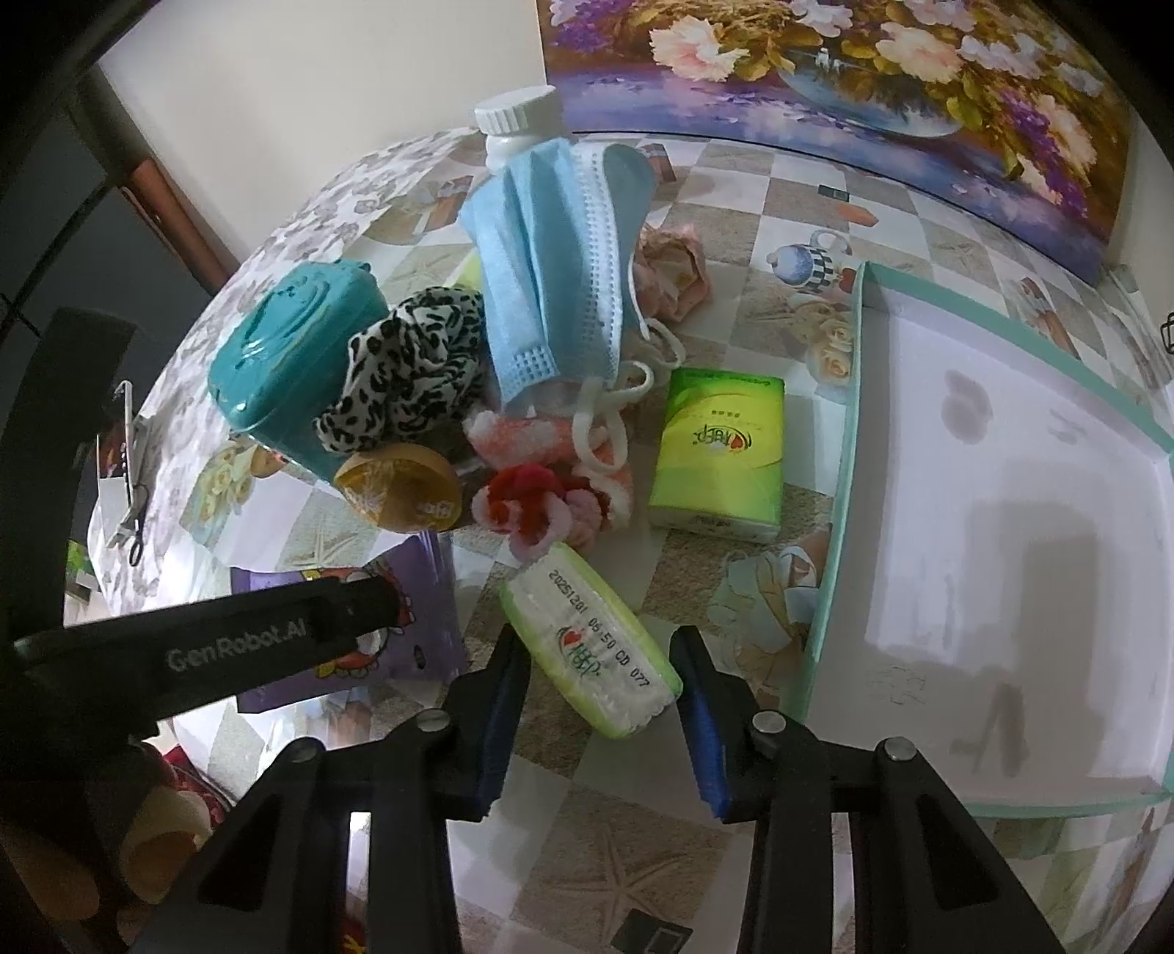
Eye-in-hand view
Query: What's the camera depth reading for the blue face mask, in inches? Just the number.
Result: 5.0
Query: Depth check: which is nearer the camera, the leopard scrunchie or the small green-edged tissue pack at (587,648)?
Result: small green-edged tissue pack
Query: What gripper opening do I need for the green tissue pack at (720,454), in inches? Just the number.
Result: 1.8
